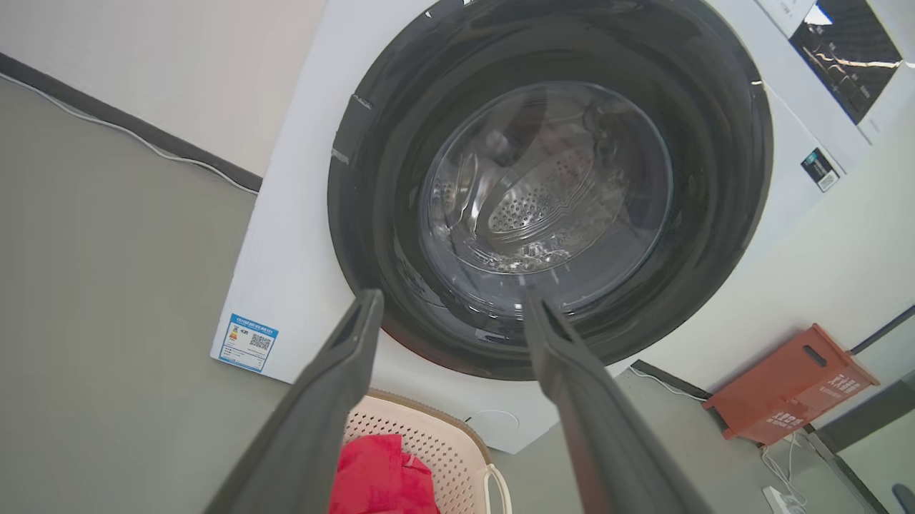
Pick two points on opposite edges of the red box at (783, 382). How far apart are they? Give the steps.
Physical span ≈ 25.4 cm
Edge pixels: (767, 358), (809, 421)
Apparent span = √((809 − 767)² + (421 − 358)²) = 76 px
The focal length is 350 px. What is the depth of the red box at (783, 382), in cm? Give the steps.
Depth = focal length × physical span ÷ apparent span = 350 × 25.4 ÷ 76 = 117.0 cm
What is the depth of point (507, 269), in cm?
48.1
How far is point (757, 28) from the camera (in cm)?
32.2
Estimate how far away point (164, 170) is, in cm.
76.1
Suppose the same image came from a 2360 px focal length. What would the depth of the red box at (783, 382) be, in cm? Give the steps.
Depth = focal length × physical span ÷ apparent span = 2360 × 25.4 ÷ 76 = 788.7 cm
